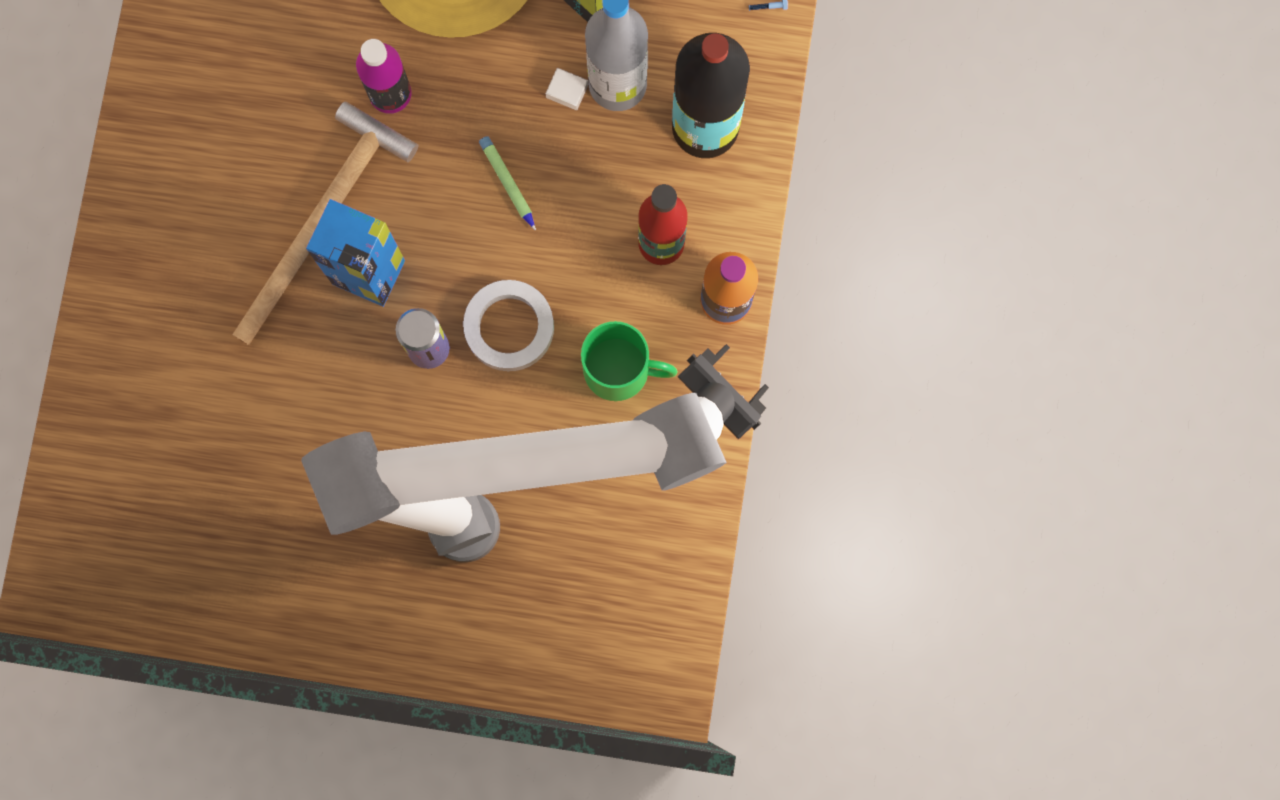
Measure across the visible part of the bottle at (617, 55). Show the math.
Actual span ≈ 7.4 cm
Endpoints: (586, 55), (647, 55)
Span in pixels = 647 − 586 = 61 px
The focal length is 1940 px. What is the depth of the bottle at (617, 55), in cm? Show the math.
Distance from the camera = focal length × actual span ÷ span in pixels = 1940 × 7.4 ÷ 61 = 235.3 cm
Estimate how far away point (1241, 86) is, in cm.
324.1
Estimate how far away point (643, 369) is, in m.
2.362
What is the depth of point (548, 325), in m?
2.453
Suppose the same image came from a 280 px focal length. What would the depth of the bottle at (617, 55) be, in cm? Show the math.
Distance from the camera = focal length × actual span ÷ span in pixels = 280 × 7.4 ÷ 61 = 34.0 cm
